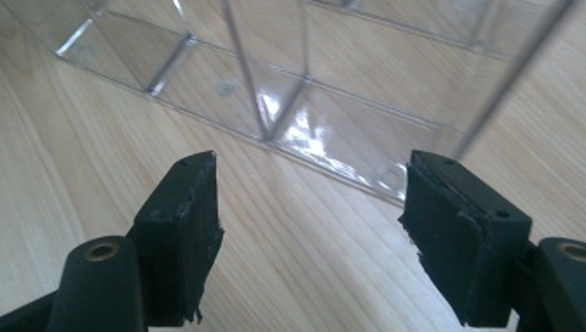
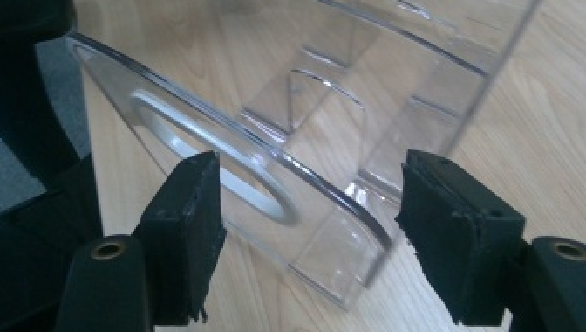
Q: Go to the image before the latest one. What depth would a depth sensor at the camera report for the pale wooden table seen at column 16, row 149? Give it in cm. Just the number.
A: 21.1
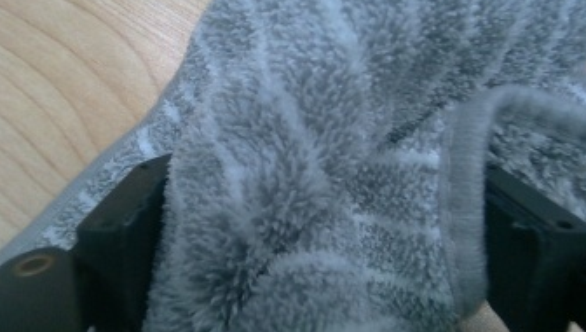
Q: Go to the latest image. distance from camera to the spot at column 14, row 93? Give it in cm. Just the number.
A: 11.5
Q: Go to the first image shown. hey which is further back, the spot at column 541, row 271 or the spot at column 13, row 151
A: spot at column 13, row 151
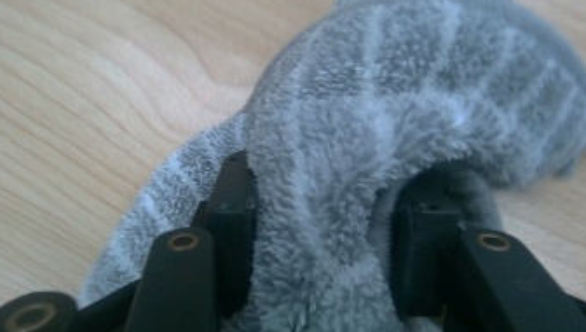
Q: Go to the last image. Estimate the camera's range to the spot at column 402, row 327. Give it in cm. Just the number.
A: 7.6
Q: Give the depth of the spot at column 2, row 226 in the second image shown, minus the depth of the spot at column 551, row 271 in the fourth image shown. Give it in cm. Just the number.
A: 20.6
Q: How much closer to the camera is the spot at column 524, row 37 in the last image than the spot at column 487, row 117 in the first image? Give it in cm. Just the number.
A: 10.5
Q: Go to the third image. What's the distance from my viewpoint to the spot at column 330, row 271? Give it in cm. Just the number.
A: 7.9
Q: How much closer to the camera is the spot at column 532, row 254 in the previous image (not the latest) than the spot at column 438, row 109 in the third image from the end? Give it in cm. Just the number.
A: 21.4
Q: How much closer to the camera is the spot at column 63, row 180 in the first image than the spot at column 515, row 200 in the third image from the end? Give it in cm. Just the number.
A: 4.5
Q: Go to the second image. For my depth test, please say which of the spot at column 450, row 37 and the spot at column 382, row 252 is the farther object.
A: spot at column 450, row 37
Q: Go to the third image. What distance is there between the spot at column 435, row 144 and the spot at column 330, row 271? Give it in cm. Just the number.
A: 3.7
